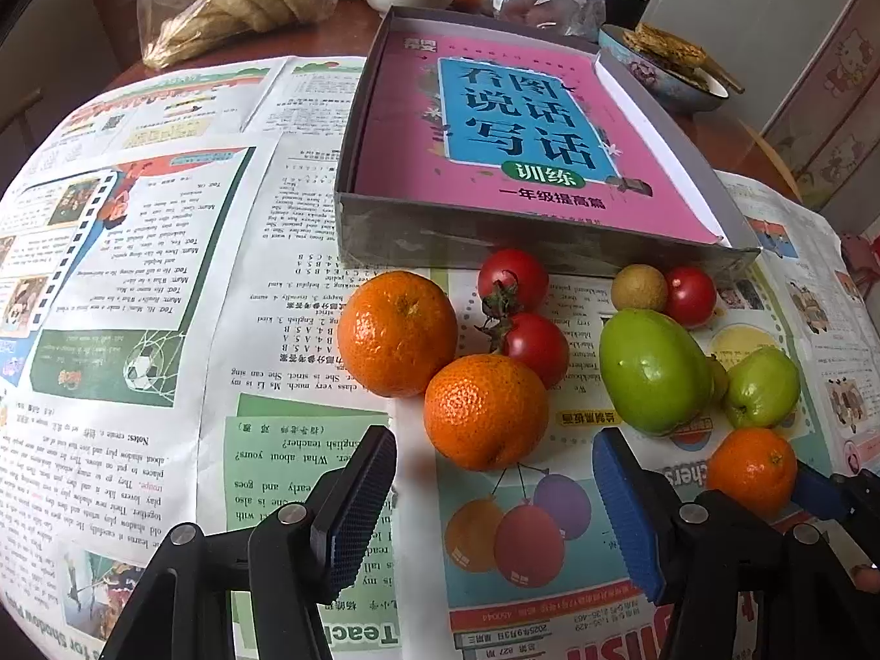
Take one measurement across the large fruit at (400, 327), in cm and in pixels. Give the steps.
True span ≈ 4.1 cm
Endpoints: (356, 378), (437, 285)
Span in pixels = √((437 - 356)² + (378 - 285)²) = 123 px
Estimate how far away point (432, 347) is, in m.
0.125
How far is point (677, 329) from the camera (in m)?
0.147
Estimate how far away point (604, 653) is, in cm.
10.5
